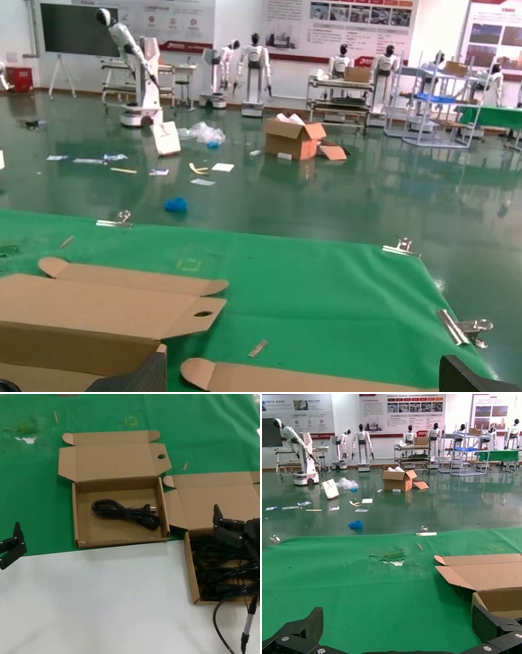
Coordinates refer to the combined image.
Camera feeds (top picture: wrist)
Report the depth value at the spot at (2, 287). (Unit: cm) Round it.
53 centimeters.
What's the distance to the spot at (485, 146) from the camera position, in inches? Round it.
218 inches.
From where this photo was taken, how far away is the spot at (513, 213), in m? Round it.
3.28 meters.
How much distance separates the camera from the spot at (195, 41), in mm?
6469 millimeters.
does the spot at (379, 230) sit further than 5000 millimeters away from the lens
No.
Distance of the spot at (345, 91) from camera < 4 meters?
No.
